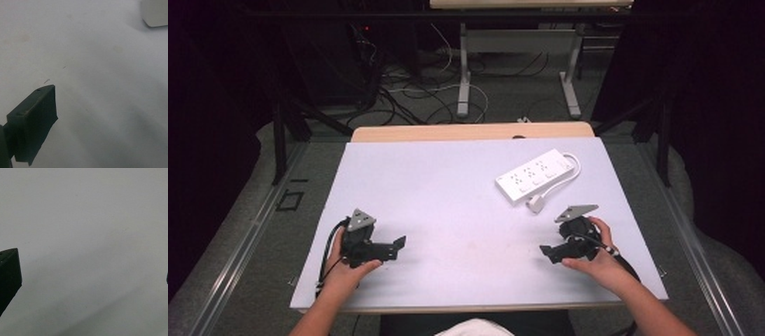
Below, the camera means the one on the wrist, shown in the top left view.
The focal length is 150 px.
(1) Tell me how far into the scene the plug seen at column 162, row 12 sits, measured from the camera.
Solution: 13.0 cm
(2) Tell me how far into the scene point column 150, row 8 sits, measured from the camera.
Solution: 12.7 cm
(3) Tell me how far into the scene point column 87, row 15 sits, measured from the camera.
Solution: 15.6 cm
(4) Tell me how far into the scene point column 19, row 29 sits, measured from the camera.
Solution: 15.5 cm
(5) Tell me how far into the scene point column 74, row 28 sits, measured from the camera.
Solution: 15.2 cm
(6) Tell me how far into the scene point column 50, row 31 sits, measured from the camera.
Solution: 15.2 cm
